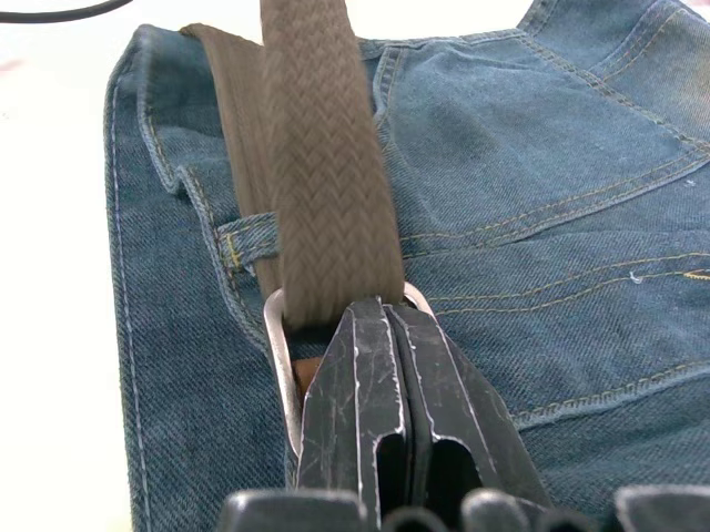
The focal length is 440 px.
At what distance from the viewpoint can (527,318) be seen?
12.9cm

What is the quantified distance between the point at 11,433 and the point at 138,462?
3.2 centimetres

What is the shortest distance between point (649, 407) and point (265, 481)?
9.8cm

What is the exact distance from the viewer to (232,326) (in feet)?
0.383

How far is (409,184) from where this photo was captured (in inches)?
6.59

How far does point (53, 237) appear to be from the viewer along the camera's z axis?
13.7cm

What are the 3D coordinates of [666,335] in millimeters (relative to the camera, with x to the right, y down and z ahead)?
(93, 22, 128)

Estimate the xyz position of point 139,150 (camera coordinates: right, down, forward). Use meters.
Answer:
(-0.077, -0.040, 0.152)

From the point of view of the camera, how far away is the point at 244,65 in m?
0.146

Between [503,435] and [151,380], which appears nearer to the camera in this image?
[503,435]

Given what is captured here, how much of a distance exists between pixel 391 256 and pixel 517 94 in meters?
0.163

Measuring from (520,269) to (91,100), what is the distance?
0.620 ft

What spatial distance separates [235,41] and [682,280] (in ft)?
0.574

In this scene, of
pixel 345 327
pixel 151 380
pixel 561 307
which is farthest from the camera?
pixel 561 307

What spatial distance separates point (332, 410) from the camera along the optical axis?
6.3cm

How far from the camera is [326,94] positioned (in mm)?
109

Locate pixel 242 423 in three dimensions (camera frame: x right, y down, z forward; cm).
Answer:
(-2.7, 3.8, 10.2)

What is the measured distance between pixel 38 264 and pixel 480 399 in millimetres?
134

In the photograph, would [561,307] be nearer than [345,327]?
No

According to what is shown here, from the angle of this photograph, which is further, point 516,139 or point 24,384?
point 516,139

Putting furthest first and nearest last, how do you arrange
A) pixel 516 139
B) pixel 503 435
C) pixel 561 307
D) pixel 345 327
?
pixel 516 139 > pixel 561 307 > pixel 345 327 > pixel 503 435

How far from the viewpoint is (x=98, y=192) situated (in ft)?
0.498

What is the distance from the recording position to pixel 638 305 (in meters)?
0.136
